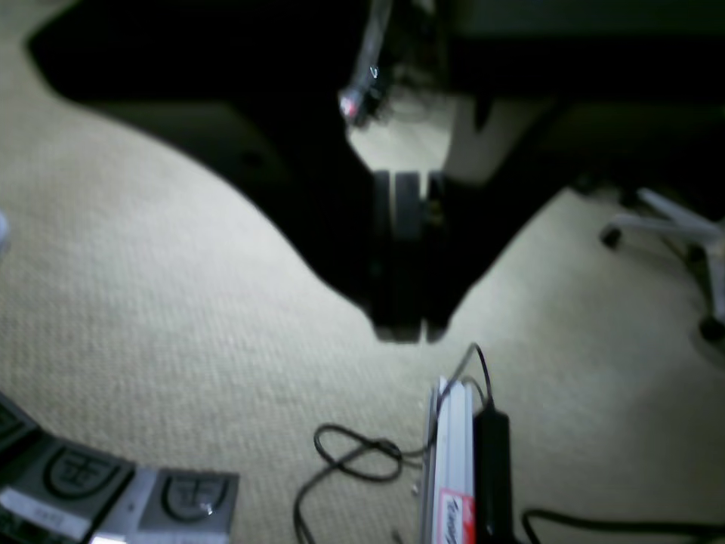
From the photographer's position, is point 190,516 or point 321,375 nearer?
point 190,516

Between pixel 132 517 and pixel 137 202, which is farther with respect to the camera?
pixel 137 202

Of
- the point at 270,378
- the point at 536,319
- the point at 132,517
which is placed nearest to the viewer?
the point at 132,517

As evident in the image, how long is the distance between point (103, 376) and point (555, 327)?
919 millimetres

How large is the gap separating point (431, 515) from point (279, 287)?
1.530 feet

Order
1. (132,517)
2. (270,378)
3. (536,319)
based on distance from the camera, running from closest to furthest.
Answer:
(132,517)
(270,378)
(536,319)

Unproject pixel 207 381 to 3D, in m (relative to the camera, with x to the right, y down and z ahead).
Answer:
(-0.232, 0.164, 0.635)

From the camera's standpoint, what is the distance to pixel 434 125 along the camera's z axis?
156.9 cm

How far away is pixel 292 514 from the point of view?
1.802ft

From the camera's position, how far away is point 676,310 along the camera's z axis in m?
1.22

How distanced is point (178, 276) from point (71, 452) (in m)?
0.32

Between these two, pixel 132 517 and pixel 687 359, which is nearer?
pixel 132 517

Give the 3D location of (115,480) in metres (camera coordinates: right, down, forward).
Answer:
(-0.278, 0.236, 0.491)

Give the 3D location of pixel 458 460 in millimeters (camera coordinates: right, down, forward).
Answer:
(144, 286, 606)

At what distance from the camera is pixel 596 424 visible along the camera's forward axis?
811 millimetres

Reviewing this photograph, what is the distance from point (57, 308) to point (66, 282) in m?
0.05

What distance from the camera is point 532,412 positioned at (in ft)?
2.56

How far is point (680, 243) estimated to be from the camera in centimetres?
161.2

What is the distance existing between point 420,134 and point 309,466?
3.982 ft

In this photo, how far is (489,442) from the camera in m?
0.62

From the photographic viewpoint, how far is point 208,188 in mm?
923

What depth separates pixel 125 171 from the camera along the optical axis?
882 millimetres

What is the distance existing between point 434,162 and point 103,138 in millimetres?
909
